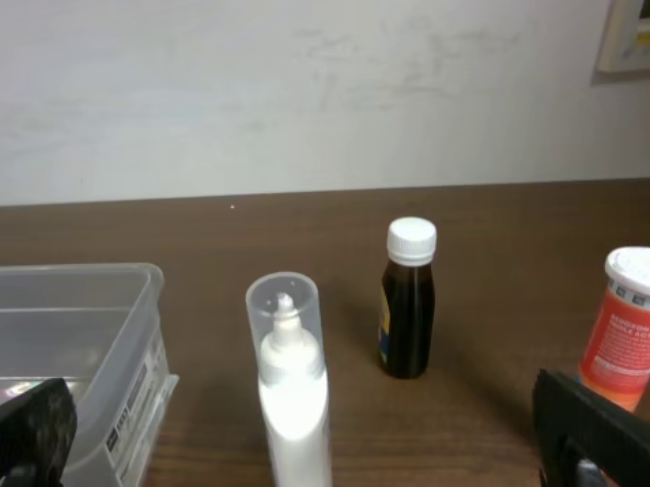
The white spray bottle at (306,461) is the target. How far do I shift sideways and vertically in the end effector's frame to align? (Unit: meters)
right by 0.009; down by 0.100

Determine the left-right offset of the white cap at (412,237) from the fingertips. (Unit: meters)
right by 0.078

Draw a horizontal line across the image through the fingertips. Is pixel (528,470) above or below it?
below

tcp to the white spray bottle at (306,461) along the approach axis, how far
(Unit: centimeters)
6.6

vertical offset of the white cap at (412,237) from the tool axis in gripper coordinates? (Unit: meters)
down by 0.041

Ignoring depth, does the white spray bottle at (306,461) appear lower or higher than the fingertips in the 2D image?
lower

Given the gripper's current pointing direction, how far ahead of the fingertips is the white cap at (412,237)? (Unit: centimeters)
17.9

